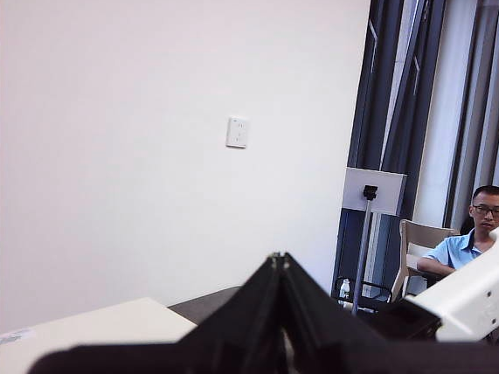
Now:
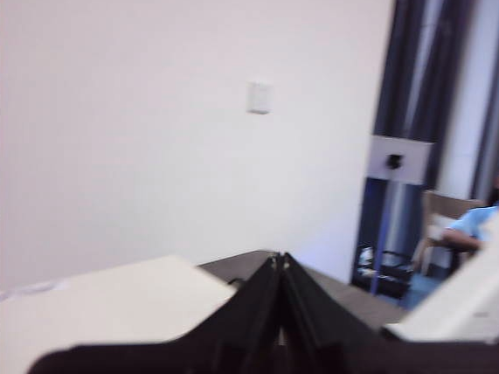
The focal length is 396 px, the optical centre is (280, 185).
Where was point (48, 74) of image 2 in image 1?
[23, 113]
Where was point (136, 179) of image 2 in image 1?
[111, 216]
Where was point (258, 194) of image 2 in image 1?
[235, 228]
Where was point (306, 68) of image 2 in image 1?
[282, 104]
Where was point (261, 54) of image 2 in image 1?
[238, 92]
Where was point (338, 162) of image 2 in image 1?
[315, 194]
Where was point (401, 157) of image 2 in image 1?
[376, 188]
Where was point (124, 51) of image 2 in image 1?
[102, 89]
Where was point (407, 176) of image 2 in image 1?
[383, 206]
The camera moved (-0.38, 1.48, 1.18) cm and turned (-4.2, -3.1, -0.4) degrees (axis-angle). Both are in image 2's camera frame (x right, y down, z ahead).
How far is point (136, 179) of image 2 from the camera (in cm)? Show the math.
In image 1: (111, 216)
Lens distortion: small
Without the rotation = (111, 216) rotated by (4.2, 3.1, 0.4) degrees = (136, 185)
Shift in y = 185 − 179 = 6 px, too small to triangulate
Depth by eye ≈ 94.5 cm
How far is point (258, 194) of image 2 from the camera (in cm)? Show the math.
In image 1: (235, 228)
Lens distortion: small
Without the rotation = (235, 228) rotated by (4.2, 3.1, 0.4) degrees = (257, 198)
Shift in y = 198 − 194 = 4 px, too small to triangulate
Depth by eye ≈ 131.0 cm
